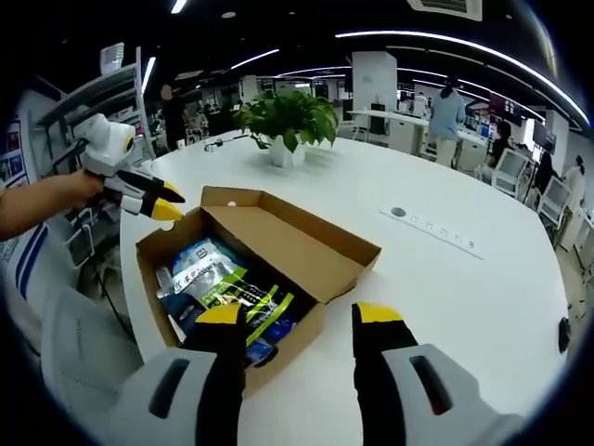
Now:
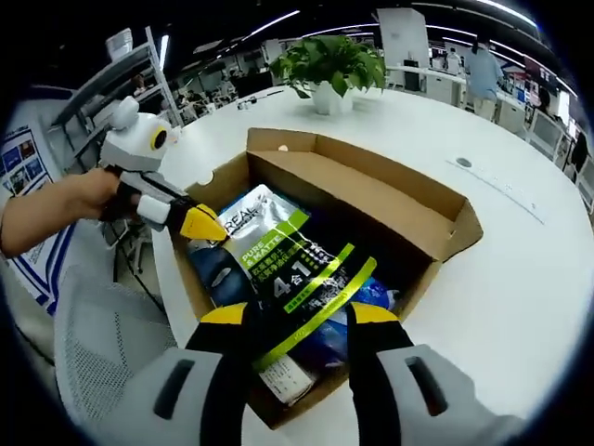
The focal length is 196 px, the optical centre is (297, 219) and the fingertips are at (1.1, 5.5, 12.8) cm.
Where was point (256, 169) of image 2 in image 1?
[209, 221]
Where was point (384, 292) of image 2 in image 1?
[290, 323]
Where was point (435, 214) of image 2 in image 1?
[351, 262]
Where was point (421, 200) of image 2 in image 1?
[341, 251]
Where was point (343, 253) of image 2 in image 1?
[273, 290]
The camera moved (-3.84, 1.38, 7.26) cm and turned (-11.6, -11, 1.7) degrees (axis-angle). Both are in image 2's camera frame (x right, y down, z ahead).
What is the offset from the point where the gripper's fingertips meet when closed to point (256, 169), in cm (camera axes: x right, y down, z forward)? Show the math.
In image 1: (209, 221)
Lens distortion: too large to triangulate
Depth: about 28.5 cm
Right of the camera: about -6.2 cm
Down from the camera: about -7.5 cm
Offset = (right, down, depth) - fingertips = (-6.2, -7.5, 28.5) - (1.1, 5.5, 12.8) = (-7.3, -13.0, 15.7) cm
Would the fingertips close on that exact spot? no
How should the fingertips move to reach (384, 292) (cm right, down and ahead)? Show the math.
In image 1: (290, 323)
Lens distortion: too large to triangulate
Depth: about 14.8 cm
Right of the camera: about 7.4 cm
Down from the camera: about 6.2 cm
Offset = (right, down, depth) - fingertips = (7.4, 6.2, 14.8) - (1.1, 5.5, 12.8) = (6.3, 0.7, 2.0) cm
Would the fingertips close on that exact spot? no
